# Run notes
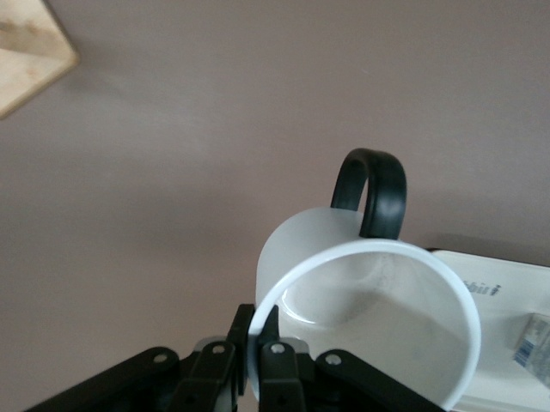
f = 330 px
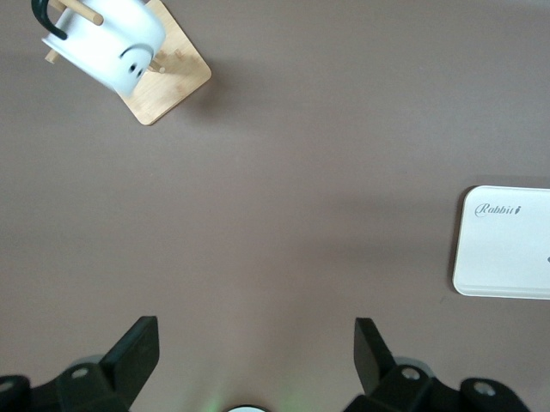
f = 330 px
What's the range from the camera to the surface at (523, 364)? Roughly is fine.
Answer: Approximately 69 cm
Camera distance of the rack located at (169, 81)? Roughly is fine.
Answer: Approximately 59 cm
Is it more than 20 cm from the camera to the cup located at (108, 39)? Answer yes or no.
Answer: Yes
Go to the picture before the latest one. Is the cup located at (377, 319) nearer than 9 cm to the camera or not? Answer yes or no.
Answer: No
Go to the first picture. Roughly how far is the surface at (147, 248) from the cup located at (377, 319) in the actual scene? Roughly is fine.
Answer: Approximately 36 cm
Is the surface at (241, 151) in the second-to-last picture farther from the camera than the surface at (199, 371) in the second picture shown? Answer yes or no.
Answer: No
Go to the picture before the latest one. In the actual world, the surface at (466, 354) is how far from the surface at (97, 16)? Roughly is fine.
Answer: Approximately 53 cm
